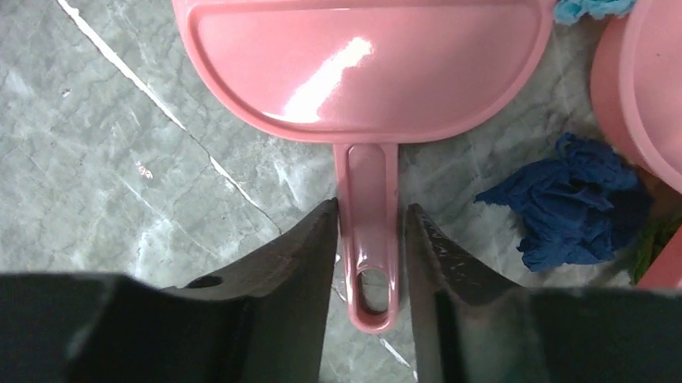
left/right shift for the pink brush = Left: 1mm.
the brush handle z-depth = 149mm.
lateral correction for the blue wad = Right: 66mm.
